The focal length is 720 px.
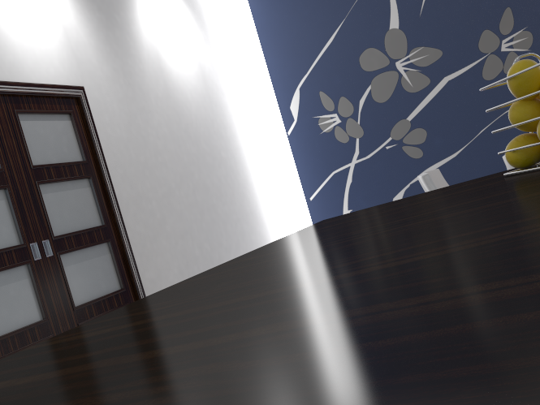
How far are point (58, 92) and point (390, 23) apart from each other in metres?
3.65

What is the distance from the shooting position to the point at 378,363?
0.82 feet

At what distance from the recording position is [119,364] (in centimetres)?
40

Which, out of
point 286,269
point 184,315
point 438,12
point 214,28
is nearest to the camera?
point 184,315

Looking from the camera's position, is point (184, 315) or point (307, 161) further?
point (307, 161)

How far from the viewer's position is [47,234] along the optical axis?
425 cm

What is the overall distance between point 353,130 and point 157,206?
104 inches

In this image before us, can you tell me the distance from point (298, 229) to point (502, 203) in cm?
729

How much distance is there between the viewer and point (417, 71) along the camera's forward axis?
707 centimetres

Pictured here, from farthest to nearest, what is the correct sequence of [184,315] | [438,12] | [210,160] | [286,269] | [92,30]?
[438,12]
[210,160]
[92,30]
[286,269]
[184,315]

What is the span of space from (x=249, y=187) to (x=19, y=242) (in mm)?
3358

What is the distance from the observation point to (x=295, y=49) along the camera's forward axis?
7.48 m

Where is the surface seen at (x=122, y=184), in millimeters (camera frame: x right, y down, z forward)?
(-1054, -128, 5089)

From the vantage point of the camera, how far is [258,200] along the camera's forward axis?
7249 mm

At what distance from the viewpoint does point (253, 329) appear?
0.39 metres

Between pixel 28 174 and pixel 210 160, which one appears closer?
pixel 28 174

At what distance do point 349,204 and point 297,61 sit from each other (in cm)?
157

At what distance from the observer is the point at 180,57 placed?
6505mm

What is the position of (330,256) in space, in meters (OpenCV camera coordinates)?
(0.06, 0.05, 0.68)

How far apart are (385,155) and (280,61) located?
4.80 feet

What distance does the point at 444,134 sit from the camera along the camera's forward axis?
704cm

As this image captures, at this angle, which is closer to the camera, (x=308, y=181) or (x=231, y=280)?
(x=231, y=280)

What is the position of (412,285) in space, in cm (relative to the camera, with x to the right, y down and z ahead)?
(8, 4, 39)
